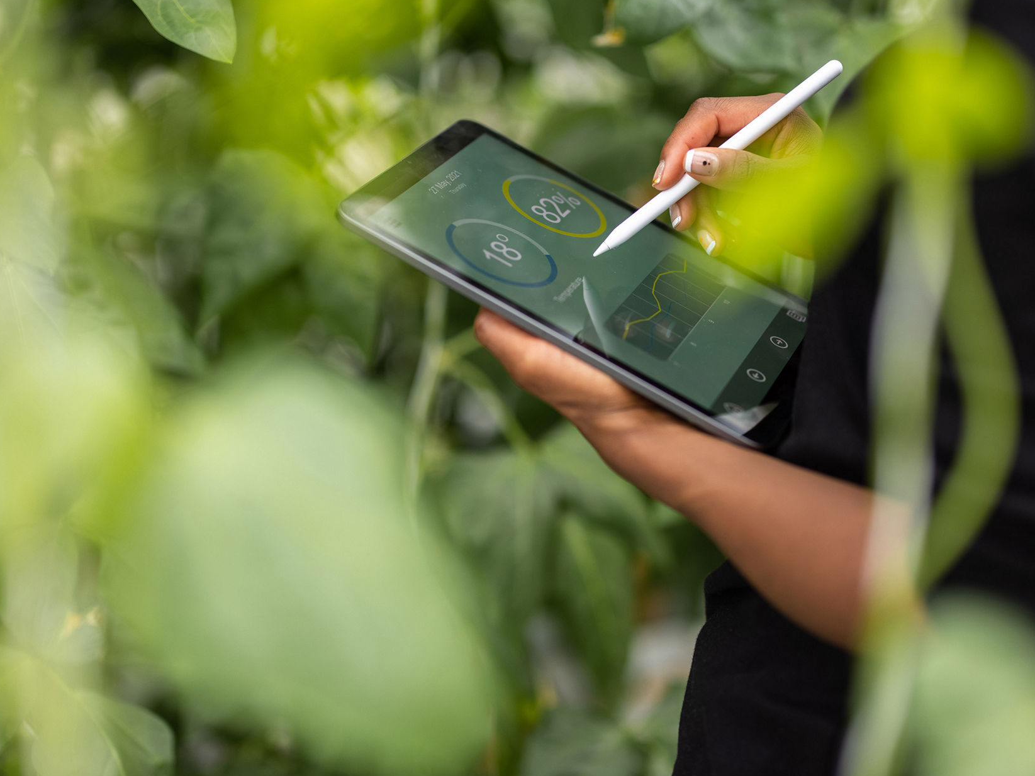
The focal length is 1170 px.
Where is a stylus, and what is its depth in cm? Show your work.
Location: (731, 143)
Edge pixels: (593, 256), (839, 62)
Apparent span = √((839 - 593)² + (256 - 62)²) = 313 px
Real span ≈ 14.1 cm
Distance = focal length × real span / apparent span = 1170 × 14.1 / 313 = 52.7 cm
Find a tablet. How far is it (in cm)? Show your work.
Location: (581, 295)
Edge pixels: (389, 170), (789, 385)
Apparent span = √((789 - 389)² + (385 - 170)²) = 454 px
Real span ≈ 22.6 cm
Distance = focal length × real span / apparent span = 1170 × 22.6 / 454 = 58.2 cm
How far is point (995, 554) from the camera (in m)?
0.38
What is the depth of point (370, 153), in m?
0.65
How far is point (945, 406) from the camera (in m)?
0.37
